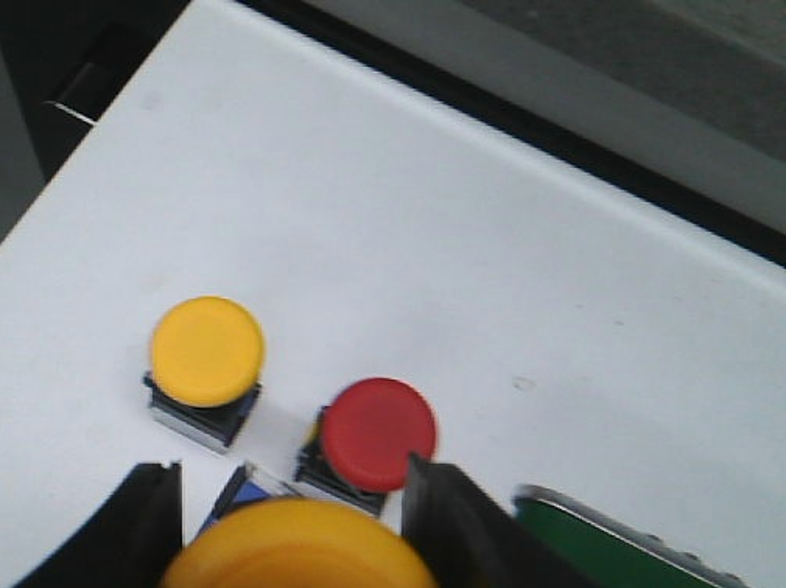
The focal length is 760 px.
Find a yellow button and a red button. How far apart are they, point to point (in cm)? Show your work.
Yellow button: pixel (206, 349), depth ≈ 25.1 cm
Red button: pixel (378, 423), depth ≈ 24.8 cm
Offset across the image ≈ 6.2 cm
Depth offset = 25.1 - 24.8 = 0.3 cm
Total distance = sqrt(offset across the image^2 + depth offset^2) = sqrt(6.2^2 + 0.3^2) = 6.2 cm
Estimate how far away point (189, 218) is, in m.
0.352
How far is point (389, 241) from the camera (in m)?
0.357
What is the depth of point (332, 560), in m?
0.098
